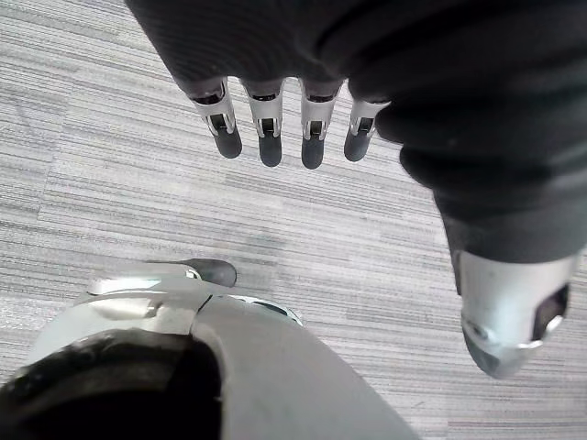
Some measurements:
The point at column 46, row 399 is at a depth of 3.9 inches.
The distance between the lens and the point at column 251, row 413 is 3.5 inches.
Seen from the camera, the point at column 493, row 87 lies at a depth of 1.9 inches.
